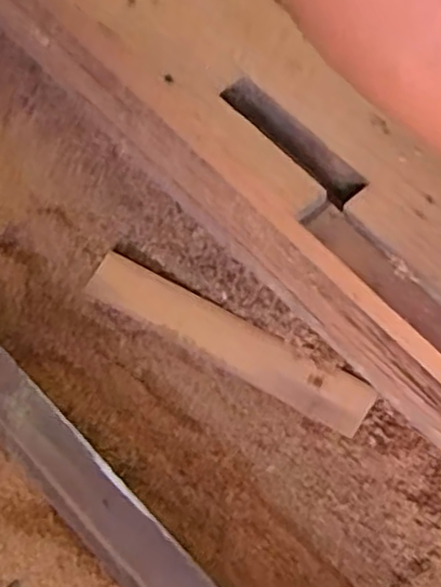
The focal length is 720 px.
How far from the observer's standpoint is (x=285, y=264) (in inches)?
22.75

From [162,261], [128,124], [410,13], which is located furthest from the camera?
[162,261]

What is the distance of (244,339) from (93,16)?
318mm

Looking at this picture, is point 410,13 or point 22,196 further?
point 22,196

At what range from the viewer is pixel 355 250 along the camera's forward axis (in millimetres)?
532

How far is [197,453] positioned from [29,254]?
0.30 m

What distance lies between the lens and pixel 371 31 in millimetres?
302

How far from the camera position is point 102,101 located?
0.68m

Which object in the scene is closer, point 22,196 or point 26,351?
point 26,351

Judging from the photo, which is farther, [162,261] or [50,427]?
[162,261]

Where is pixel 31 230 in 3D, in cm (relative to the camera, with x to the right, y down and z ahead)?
(-21.0, -6.9, 83.4)

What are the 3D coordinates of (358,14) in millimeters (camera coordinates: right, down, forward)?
(57, -115, 302)

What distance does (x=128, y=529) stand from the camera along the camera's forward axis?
583 mm

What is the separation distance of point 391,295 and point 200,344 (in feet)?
0.84

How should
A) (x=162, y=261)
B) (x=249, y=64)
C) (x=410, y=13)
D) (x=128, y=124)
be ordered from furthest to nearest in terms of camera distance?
1. (x=162, y=261)
2. (x=128, y=124)
3. (x=249, y=64)
4. (x=410, y=13)

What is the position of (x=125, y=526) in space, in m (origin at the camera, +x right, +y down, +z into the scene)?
(-0.077, 0.191, 0.585)

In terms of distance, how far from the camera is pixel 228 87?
1.972 feet

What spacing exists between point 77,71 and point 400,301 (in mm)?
383

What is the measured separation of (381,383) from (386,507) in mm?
180

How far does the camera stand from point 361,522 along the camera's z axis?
0.67 meters

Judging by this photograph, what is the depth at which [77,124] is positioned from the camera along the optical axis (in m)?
0.88

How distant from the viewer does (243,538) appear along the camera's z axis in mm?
641

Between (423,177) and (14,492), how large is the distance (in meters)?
0.45
